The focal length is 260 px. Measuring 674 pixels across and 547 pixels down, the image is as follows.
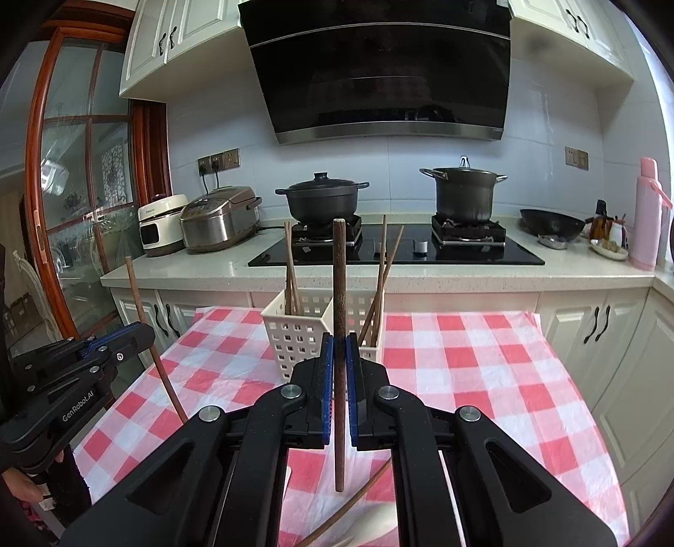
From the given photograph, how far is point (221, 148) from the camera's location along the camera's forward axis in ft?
3.508

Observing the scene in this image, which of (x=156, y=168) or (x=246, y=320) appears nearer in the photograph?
(x=246, y=320)

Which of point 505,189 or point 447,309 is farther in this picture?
point 505,189

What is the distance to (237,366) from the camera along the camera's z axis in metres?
0.437

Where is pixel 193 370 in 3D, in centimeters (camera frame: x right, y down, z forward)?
(-28.0, 17.9, 42.5)

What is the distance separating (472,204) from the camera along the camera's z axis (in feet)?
2.163

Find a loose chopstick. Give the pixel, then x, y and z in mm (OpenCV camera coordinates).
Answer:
(358,497), at (22, 238, 208)

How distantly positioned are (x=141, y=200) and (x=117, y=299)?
0.594 meters

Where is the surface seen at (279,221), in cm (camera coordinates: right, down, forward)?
(-27.0, -26.3, 115.6)

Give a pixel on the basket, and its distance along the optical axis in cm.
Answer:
[295, 337], 32.0 cm

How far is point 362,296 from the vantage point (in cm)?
36.5

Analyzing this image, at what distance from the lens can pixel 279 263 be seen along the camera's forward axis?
2.165ft

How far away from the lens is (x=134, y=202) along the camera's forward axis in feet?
3.500

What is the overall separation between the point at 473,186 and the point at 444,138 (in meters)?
0.417

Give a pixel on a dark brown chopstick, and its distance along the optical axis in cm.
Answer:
(339,278), 11.9 cm

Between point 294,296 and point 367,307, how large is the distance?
0.107 metres

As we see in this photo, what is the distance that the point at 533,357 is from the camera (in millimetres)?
365

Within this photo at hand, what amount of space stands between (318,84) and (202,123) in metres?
0.702

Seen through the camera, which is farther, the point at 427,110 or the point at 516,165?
the point at 516,165

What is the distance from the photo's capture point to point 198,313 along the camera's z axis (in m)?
0.663
